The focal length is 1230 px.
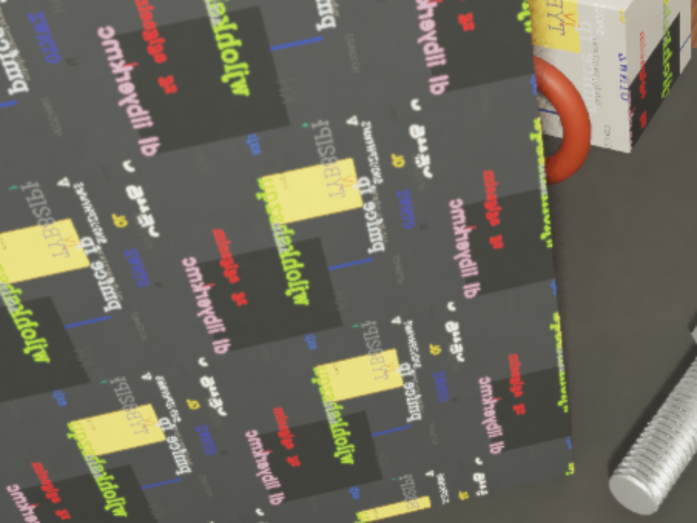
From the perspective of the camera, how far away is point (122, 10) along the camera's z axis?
250 millimetres

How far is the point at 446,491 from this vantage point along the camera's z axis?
0.369m

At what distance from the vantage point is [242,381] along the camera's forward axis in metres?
0.327

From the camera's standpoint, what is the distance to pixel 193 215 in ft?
0.943

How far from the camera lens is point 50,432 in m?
0.330

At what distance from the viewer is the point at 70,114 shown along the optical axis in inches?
10.45

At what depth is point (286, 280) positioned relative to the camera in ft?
0.999

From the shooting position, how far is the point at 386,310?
316 mm
